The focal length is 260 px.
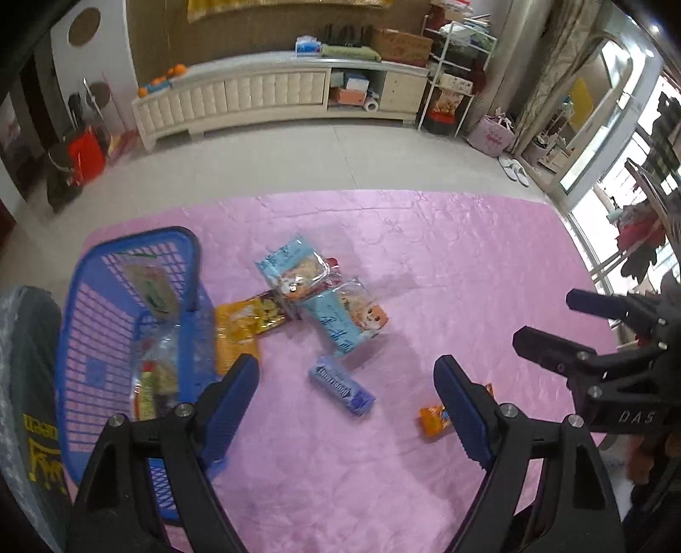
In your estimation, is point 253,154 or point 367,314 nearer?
point 367,314

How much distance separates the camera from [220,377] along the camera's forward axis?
0.878 ft

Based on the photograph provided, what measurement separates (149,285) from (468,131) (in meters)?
1.94

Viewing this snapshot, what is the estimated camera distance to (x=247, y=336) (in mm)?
287

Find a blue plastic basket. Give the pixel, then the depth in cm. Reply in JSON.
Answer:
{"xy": [127, 260], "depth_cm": 20.7}

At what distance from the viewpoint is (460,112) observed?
1.32 meters

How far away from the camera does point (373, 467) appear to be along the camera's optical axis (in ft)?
0.80

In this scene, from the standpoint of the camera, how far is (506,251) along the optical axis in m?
0.42

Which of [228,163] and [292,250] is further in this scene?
[228,163]

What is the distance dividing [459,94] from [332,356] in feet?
5.61

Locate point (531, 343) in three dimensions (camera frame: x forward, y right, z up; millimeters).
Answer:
(112, 100, -31)

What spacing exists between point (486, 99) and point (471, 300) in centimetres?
165.7

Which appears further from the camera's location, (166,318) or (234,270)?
(234,270)

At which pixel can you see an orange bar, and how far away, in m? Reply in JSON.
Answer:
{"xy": [434, 421], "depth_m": 0.258}

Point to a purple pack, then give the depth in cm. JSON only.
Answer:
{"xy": [340, 384], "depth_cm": 26.8}

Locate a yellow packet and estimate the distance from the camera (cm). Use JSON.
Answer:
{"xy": [243, 323], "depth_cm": 29.5}

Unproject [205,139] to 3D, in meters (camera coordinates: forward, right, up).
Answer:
(1.162, -0.793, 0.841)

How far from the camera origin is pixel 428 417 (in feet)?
0.86

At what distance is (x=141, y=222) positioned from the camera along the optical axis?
1.177 feet

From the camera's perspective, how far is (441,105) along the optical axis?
4.123 feet

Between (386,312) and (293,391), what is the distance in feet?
0.51
